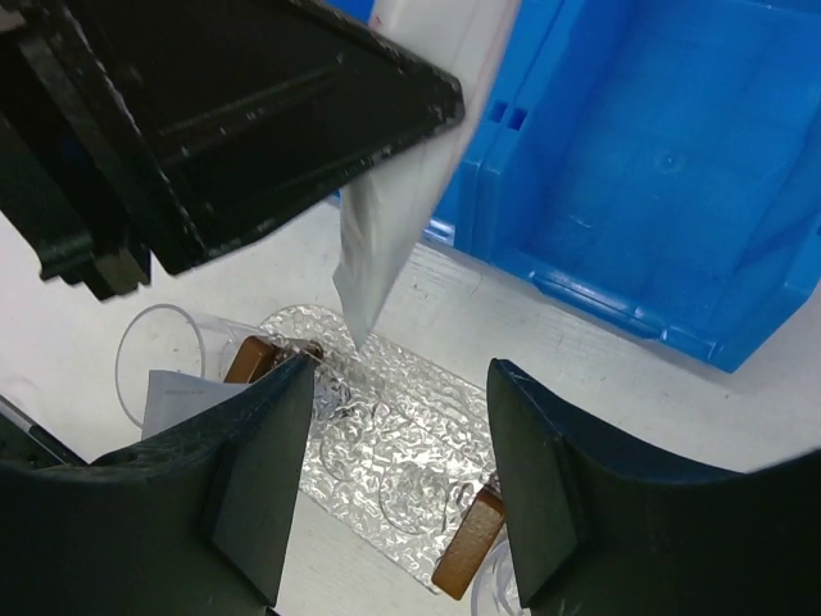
the blue three-compartment plastic bin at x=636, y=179 forward offset from the gripper tips along the gripper's axis	8in.
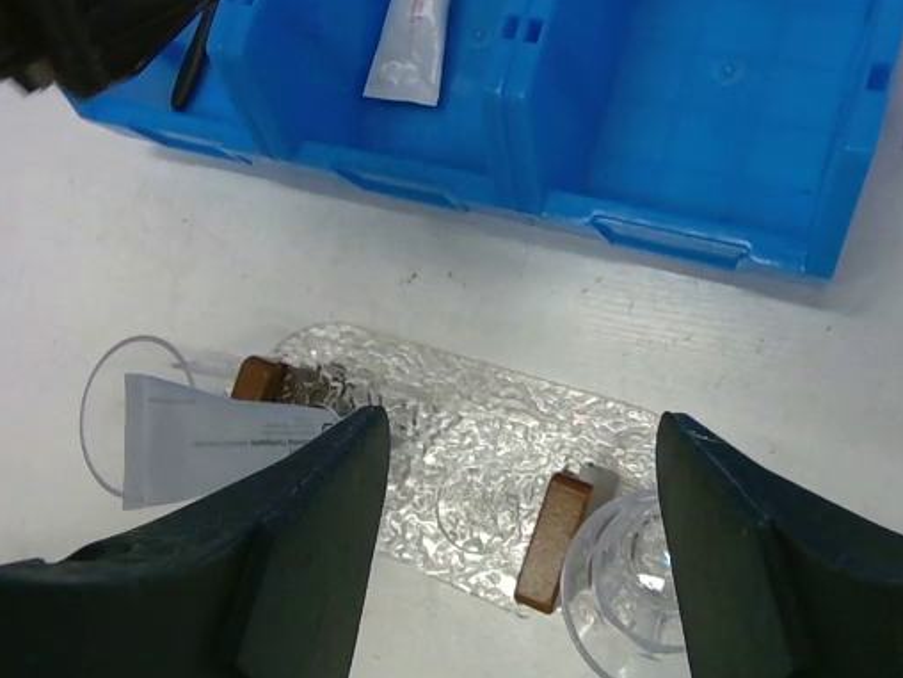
the silvery-white toothpaste tube at x=413, y=45 forward offset from the gripper tips along the gripper's axis	13in.
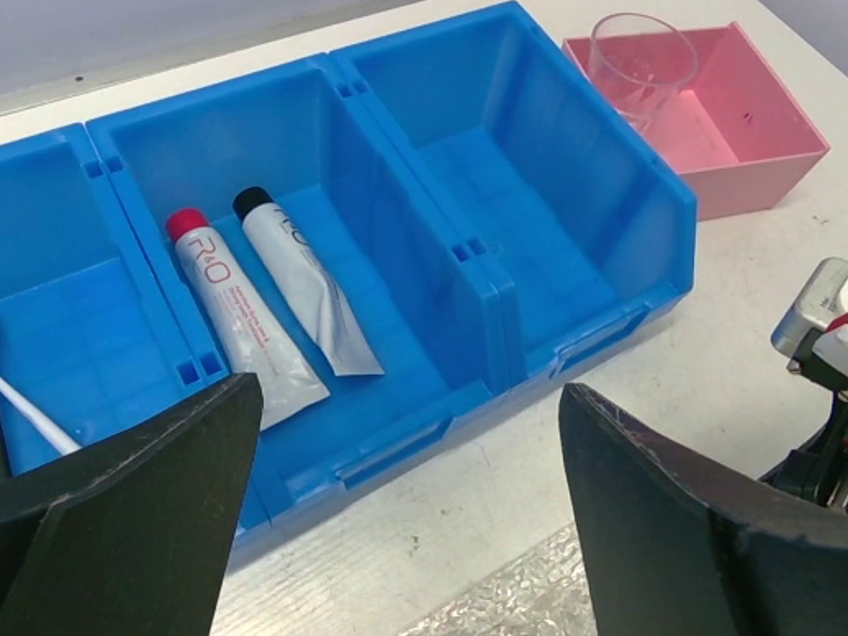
the blue bin at x=18, y=229 forward offset from the gripper tips along the gripper's axis	8in.
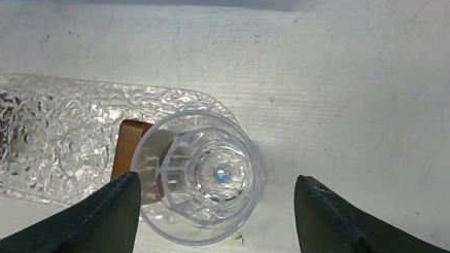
the brown end block at x=133, y=129 forward offset from the gripper tips along the gripper's axis	4in.
